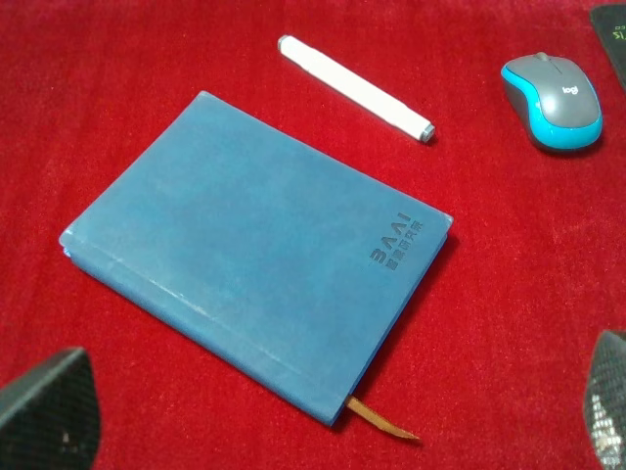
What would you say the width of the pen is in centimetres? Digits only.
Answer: 1.9
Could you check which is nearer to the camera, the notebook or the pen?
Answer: notebook
